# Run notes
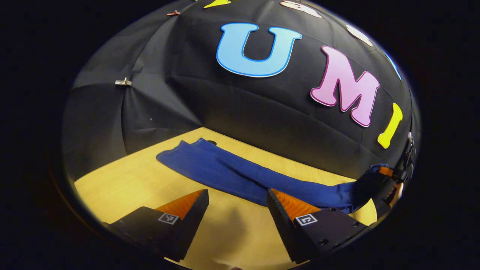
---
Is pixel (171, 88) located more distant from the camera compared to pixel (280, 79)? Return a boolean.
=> true
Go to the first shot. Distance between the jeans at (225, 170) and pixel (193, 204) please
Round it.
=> 29 centimeters
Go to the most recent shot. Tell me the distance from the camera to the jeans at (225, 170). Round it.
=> 39 centimeters
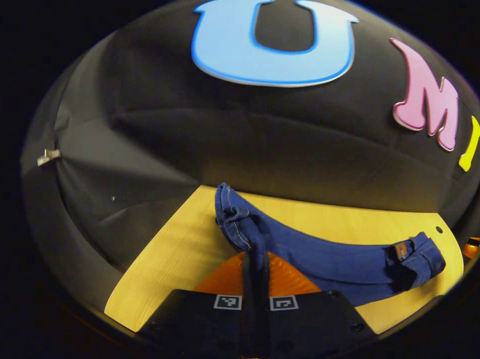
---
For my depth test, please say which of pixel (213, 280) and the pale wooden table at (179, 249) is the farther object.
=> the pale wooden table at (179, 249)
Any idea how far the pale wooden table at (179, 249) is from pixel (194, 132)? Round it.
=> 31 centimeters
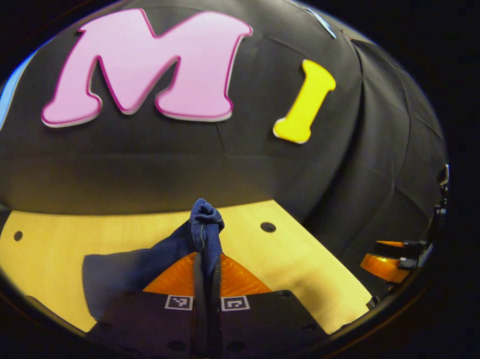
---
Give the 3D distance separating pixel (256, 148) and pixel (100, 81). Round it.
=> 34 centimeters
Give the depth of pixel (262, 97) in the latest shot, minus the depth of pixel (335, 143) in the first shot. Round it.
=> -16 centimeters
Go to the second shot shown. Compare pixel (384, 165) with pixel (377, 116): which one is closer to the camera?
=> pixel (377, 116)
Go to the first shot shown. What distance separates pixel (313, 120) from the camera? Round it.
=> 42 centimeters
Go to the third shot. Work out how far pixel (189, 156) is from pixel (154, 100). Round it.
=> 14 centimeters
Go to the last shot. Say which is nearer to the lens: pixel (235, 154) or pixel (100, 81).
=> pixel (100, 81)
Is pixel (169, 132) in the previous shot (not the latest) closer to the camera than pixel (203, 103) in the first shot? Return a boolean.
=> true
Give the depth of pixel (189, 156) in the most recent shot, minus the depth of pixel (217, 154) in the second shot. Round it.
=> -6 centimeters
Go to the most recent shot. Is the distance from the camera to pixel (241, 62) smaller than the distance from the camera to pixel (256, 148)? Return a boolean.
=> true
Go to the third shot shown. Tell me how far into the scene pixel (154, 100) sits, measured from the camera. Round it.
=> 19 centimeters
